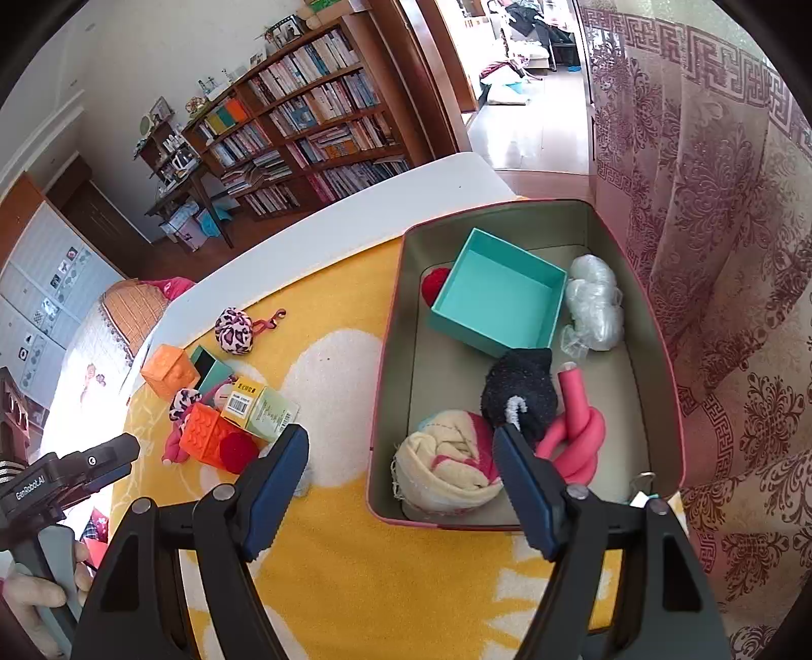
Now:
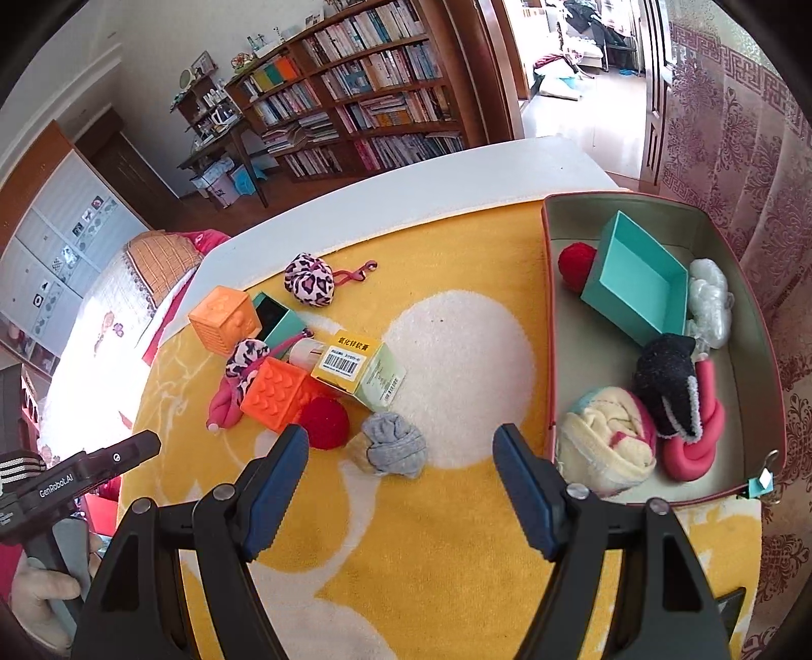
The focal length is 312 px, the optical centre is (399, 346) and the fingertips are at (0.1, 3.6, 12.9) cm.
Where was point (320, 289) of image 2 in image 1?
[238, 340]
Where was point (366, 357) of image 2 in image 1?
[253, 398]
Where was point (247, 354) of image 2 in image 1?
[182, 401]
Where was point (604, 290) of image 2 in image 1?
[439, 317]
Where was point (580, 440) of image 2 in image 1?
[405, 463]
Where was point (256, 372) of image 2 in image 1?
[190, 415]
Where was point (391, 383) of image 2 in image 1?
[284, 417]
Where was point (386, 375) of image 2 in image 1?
[277, 412]
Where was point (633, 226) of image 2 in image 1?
[492, 240]
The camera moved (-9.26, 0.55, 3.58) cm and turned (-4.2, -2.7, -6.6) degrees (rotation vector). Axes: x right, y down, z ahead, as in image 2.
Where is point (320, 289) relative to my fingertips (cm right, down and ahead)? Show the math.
Same point in image 1: (238, 340)
Lens distortion: too large to triangulate
Depth by eye ~ 31.1 cm
Right of the camera ~ -8.1 cm
Down from the camera ~ -5.8 cm
From the fingertips = (right, down, depth) - fingertips = (-8.1, -5.8, 31.1) - (0.1, 3.6, 12.9) = (-8.2, -9.4, 18.2) cm
Between the fingers? no
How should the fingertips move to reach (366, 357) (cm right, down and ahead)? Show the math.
Same point in image 1: (253, 398)
Lens distortion: too large to triangulate
Depth by eye ~ 21.3 cm
Right of the camera = (x - centre x) * depth / focal length = (366 - 399) * 21.3 / 312 = -2.3 cm
Down from the camera = (y - centre y) * depth / focal length = (357 - 346) * 21.3 / 312 = 0.8 cm
From the fingertips = (right, down, depth) - fingertips = (-2.3, 0.8, 21.3) - (0.1, 3.6, 12.9) = (-2.4, -2.8, 8.4) cm
Between the fingers? no
